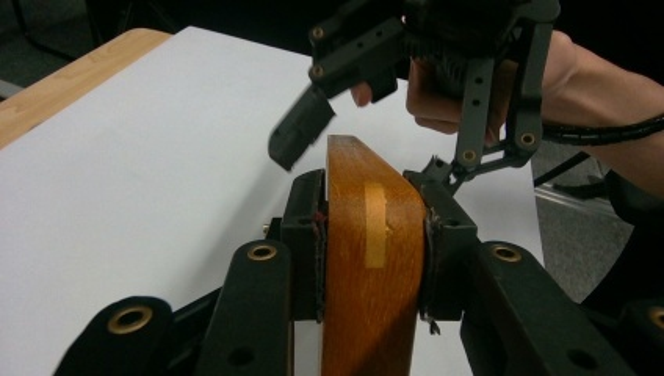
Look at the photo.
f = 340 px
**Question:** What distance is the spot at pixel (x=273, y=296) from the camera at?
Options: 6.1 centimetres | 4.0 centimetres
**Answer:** 6.1 centimetres

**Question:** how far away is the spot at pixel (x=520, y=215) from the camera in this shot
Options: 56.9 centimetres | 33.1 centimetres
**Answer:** 33.1 centimetres

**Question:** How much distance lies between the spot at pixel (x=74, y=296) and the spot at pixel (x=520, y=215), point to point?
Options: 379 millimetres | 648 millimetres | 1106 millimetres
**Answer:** 379 millimetres

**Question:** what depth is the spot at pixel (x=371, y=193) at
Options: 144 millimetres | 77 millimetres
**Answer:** 77 millimetres

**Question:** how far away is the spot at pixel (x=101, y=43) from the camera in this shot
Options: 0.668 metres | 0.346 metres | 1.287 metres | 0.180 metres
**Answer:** 1.287 metres

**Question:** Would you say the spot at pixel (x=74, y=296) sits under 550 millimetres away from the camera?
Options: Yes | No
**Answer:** Yes

